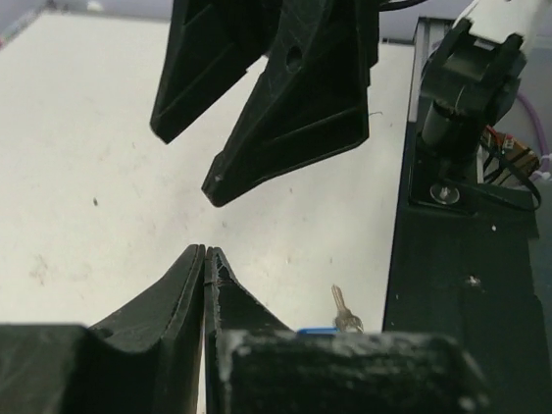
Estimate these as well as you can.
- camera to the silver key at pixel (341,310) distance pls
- 0.408 m
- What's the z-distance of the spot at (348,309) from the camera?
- 0.409 m
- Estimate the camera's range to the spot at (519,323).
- 0.405 m
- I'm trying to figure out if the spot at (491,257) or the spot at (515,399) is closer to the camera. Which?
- the spot at (515,399)
